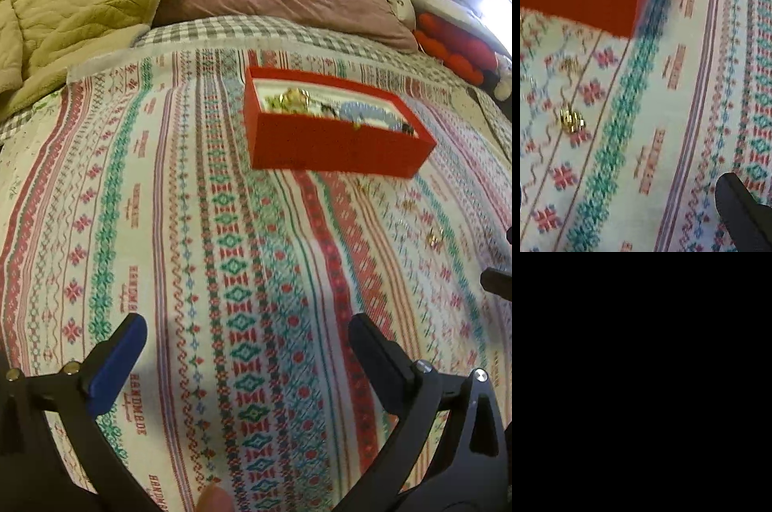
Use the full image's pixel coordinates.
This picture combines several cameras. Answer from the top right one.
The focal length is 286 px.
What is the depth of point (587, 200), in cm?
16.1
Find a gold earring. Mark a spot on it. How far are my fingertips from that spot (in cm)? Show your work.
Where the fingertips would meet: at (621, 179), depth ~ 12.9 cm
Gold earring: at (571, 121), depth ~ 18.0 cm
Ahead = object depth - fingertip depth = 18.0 - 12.9 = 5.1 cm
Right of the fingertips ~ -3.1 cm
Down from the fingertips ~ -2.3 cm
Straight-line distance = sqrt(ahead**2 + right**2 + down**2) = sqrt(5.1**2 + (-3.1)**2 + (-2.3)**2) = 6.4 cm
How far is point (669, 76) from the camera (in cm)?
19.4
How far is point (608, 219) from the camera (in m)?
0.156
